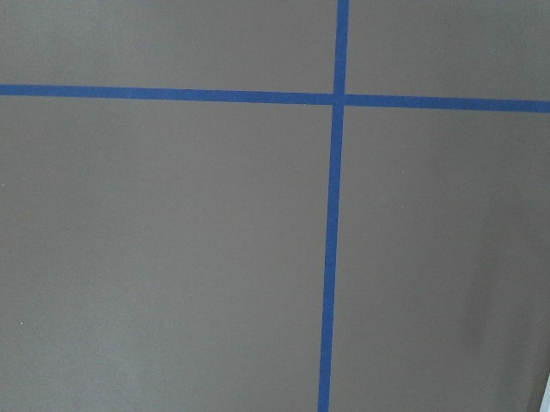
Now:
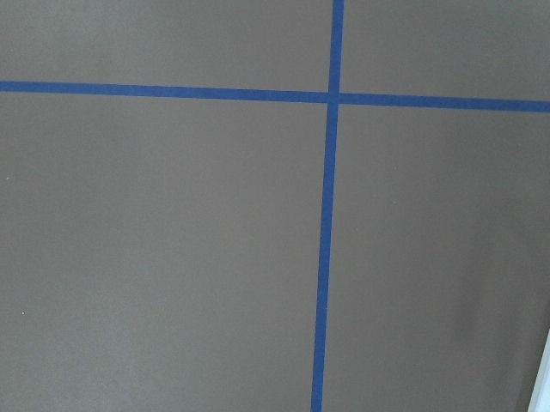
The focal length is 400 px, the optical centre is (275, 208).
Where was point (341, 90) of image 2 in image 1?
[347, 92]
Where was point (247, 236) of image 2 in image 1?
[251, 242]
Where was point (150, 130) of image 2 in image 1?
[150, 134]
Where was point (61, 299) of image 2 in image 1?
[60, 308]
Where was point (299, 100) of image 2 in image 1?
[303, 102]
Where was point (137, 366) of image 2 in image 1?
[140, 376]
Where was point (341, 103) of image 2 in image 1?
[347, 105]
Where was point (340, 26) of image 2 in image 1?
[345, 25]
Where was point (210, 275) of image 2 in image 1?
[214, 283]
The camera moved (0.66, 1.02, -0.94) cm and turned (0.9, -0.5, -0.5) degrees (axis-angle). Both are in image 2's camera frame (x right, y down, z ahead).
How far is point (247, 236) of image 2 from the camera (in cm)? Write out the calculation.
In image 1: (251, 242)
Lens distortion: small
With the camera's turn undone = (251, 242) rotated by (-0.9, 0.5, 0.5) degrees = (254, 248)
Shift in y = 248 − 236 = 12 px
Pixels from centre = 248 − 208 = 40 px
Depth = (focal length × move down − pixels from centre × move ahead) / shift = (400 × 1.02 − 40 × (-0.94)) / 12 = (408 − (-37.6)) / 12 = 445.6 / 12 = 37.1 cm
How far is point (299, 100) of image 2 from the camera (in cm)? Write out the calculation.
In image 1: (303, 102)
Lens distortion: small
With the camera's turn undone = (303, 102) rotated by (-0.9, 0.5, 0.5) degrees = (307, 109)
Shift in y = 109 − 100 = 9 px, too small to triangulate
Depth ≈ 35.8 cm
